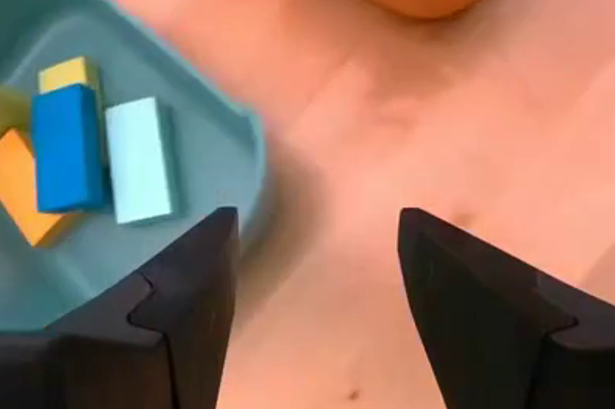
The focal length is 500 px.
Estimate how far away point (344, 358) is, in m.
0.223
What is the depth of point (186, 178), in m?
0.256
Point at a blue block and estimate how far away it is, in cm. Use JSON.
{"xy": [65, 107], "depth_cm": 24.8}
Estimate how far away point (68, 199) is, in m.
0.237
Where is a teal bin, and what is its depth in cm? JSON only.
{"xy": [27, 16], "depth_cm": 28.1}
